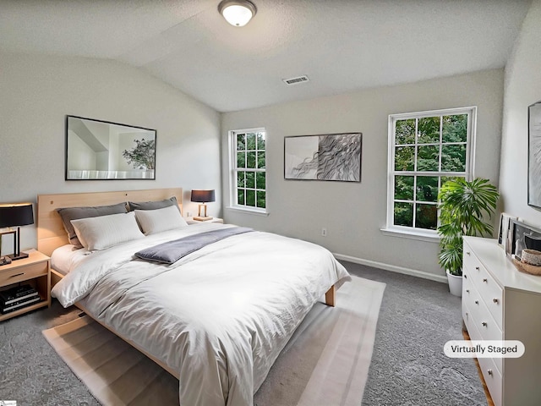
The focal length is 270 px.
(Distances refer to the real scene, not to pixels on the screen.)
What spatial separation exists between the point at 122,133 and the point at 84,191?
890 mm

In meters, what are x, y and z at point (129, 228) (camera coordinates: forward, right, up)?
(2.97, -1.57, -0.29)

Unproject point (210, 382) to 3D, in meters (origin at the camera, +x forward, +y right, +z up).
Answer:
(1.21, -0.27, -0.82)

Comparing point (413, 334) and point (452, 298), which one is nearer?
point (413, 334)

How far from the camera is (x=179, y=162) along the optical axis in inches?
171

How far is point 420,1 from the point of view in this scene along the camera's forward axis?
6.87ft

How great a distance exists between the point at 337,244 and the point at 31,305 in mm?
3582

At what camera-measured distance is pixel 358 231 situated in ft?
12.4

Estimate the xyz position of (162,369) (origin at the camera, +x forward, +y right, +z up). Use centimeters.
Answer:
(179, -72, -112)

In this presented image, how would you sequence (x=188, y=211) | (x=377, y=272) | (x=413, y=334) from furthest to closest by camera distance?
(x=188, y=211) → (x=377, y=272) → (x=413, y=334)

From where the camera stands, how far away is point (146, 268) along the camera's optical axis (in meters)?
2.08

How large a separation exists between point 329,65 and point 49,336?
3.77m

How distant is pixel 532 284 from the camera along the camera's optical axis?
4.67 feet

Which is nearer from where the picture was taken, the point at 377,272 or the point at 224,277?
the point at 224,277

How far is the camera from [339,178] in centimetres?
386

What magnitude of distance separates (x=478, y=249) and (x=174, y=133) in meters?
4.07

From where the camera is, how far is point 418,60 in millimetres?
2809

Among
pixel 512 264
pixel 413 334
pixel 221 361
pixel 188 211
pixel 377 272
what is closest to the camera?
pixel 221 361

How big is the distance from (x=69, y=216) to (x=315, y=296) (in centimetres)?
272

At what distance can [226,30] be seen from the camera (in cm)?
271

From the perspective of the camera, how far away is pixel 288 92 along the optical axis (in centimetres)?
390

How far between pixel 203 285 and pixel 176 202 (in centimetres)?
254
